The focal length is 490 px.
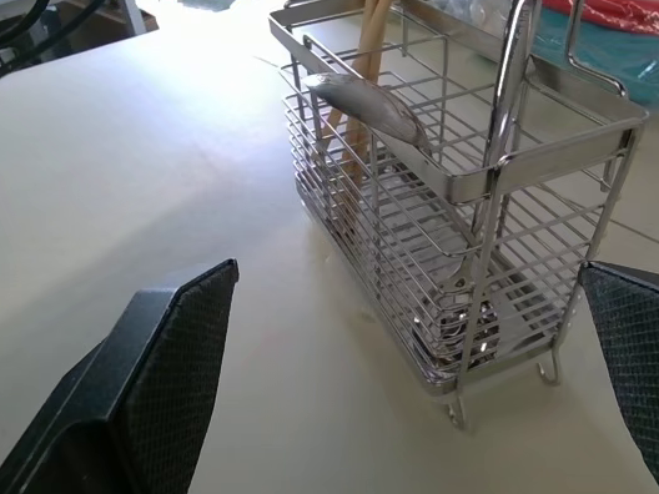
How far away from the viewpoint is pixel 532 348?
0.806 ft

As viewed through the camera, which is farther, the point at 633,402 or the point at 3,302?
the point at 3,302

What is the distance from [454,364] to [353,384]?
5.9 centimetres

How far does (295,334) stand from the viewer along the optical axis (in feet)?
0.963

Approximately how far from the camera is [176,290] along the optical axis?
7.8cm

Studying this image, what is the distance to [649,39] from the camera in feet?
1.367

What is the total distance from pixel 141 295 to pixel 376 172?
0.155 m

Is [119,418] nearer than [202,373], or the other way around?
[119,418]

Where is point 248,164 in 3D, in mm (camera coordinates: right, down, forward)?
(-72, -74, 442)

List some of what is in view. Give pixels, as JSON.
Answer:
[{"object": "metal spoon", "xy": [508, 81]}]

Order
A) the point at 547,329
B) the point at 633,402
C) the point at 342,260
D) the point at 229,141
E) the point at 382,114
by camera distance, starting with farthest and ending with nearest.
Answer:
the point at 229,141 → the point at 342,260 → the point at 547,329 → the point at 382,114 → the point at 633,402

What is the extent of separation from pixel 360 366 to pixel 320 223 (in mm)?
124

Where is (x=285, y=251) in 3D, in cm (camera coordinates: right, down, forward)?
(-3.1, 0.3, 35.1)

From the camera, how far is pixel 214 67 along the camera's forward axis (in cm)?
61.8

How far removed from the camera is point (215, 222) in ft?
1.255

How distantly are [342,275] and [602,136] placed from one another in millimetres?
190

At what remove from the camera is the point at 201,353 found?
0.267 ft

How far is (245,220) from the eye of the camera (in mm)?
382
